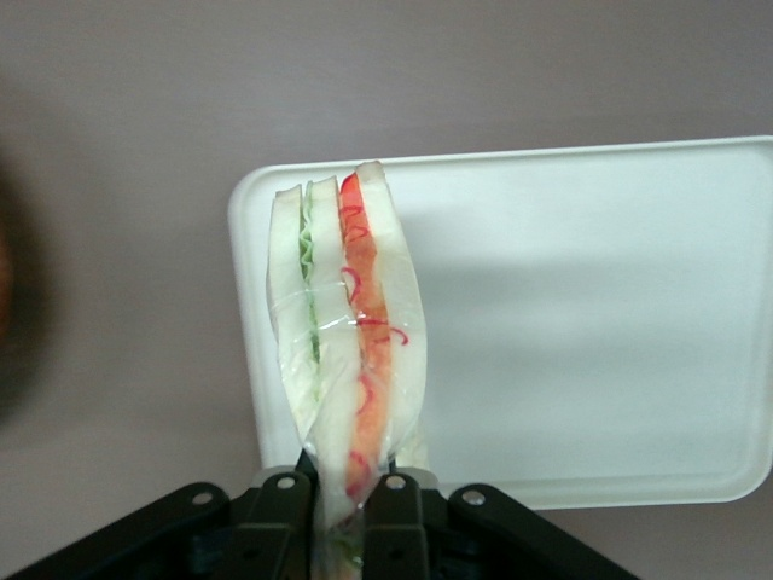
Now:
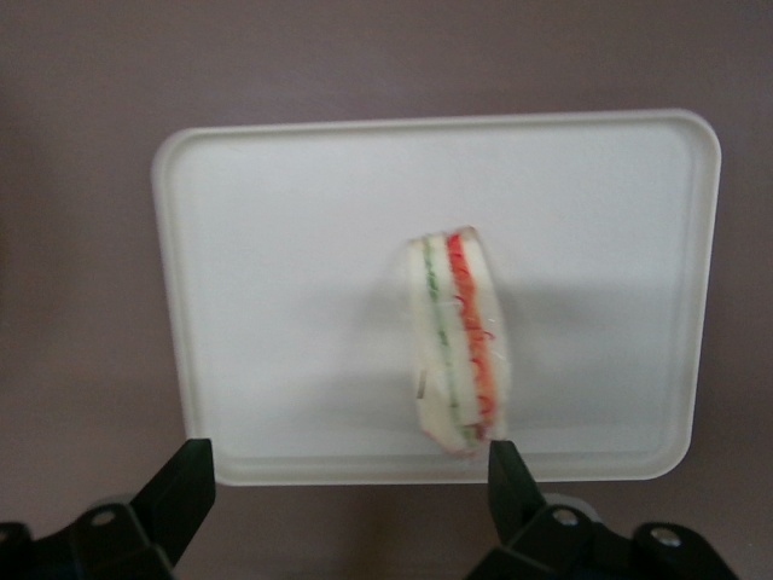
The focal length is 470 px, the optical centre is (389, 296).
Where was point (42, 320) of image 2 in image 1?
[118, 358]
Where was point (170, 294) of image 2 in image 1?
[247, 329]
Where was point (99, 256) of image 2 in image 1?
[174, 294]
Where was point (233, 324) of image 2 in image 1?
hidden
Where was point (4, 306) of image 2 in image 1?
[79, 345]
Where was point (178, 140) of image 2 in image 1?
[255, 177]
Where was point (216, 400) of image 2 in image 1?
[293, 433]
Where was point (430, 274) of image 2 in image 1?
moved
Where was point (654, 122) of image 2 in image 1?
[739, 147]
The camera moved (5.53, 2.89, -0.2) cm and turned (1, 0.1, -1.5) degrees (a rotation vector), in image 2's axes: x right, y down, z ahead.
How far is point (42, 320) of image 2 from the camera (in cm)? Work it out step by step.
Same point in image 1: (118, 358)
Lens distortion: small
With the camera's turn undone = (118, 358) rotated by (-1, -0.1, 1.5) degrees = (115, 359)
Shift in x = 115 − 42 = 73 px
Pixels from centre = 115 − 389 = -274 px
Depth = (focal length × move right − pixels from centre × move ahead) ÷ shift = (470 × 5.53 − (-274) × (-0.2)) ÷ 73 = (2599.1 − 54.8) ÷ 73 = 2544.3 ÷ 73 = 34.9 cm
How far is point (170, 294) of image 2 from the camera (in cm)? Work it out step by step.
Same point in image 1: (247, 329)
Lens distortion: small
With the camera's turn undone = (247, 329) rotated by (-1, -0.1, 1.5) degrees = (245, 334)
Shift in x = 245 − 170 = 75 px
Pixels from centre = 245 − 389 = -144 px
Depth = (focal length × move right − pixels from centre × move ahead) ÷ shift = (470 × 5.53 − (-144) × (-0.2)) ÷ 75 = (2599.1 − 28.8) ÷ 75 = 2570.3 ÷ 75 = 34.3 cm
